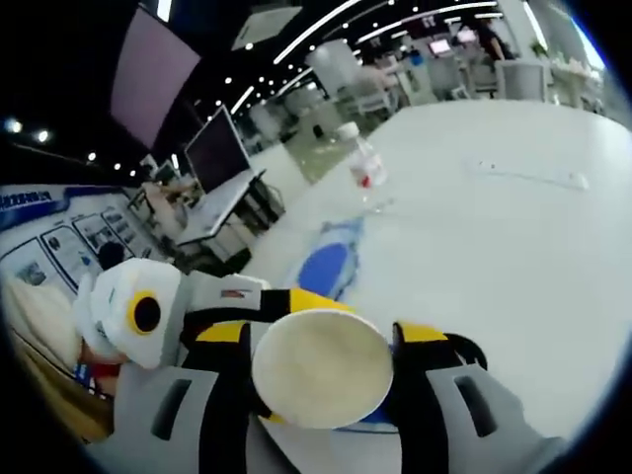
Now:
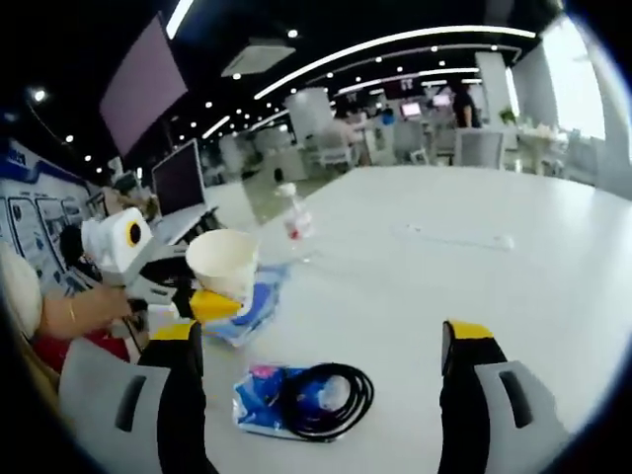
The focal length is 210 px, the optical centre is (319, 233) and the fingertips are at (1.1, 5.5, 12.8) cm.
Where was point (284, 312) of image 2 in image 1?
[366, 274]
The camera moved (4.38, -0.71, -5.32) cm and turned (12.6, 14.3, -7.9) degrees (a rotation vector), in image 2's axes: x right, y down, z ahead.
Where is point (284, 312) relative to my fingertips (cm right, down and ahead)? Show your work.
In image 1: (366, 274)
Lens distortion: too large to triangulate
Depth: about 34.2 cm
Right of the camera: about -6.0 cm
Down from the camera: about 13.7 cm
From the fingertips = (right, down, depth) - fingertips = (-6.0, 13.7, 34.2) - (1.1, 5.5, 12.8) = (-7.1, 8.2, 21.4) cm
Would closing now pinch that exact spot? no
